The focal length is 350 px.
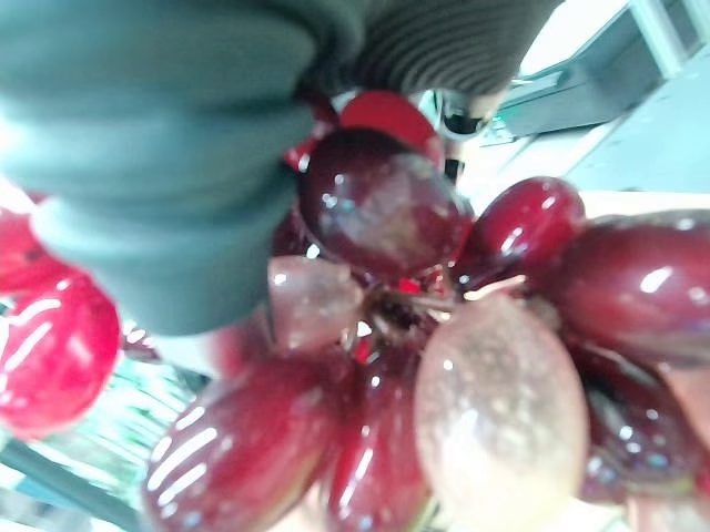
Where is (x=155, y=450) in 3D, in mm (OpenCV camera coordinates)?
(-33, 30, 63)

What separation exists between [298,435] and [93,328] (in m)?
0.058

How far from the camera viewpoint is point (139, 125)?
0.038 m

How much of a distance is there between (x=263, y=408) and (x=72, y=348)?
5.4 cm

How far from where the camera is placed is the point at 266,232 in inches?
2.09

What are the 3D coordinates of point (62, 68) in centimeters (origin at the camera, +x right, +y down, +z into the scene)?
(-2.6, -2.1, 3.3)

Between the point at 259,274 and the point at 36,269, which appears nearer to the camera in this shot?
the point at 259,274

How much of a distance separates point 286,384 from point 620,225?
0.227ft

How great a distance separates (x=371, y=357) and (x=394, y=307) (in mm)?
15

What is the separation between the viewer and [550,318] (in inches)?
2.89

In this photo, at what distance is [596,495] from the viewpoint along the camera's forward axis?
69mm

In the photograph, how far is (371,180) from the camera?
6.2 centimetres

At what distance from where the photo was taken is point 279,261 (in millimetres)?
80

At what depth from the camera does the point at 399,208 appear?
64 mm

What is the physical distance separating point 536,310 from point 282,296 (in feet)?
0.178

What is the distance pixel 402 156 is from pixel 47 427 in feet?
0.349

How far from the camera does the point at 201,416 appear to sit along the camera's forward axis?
0.203 ft

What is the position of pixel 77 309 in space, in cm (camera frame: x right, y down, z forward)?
(-6.1, 0.6, 8.2)

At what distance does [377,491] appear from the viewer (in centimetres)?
6.5
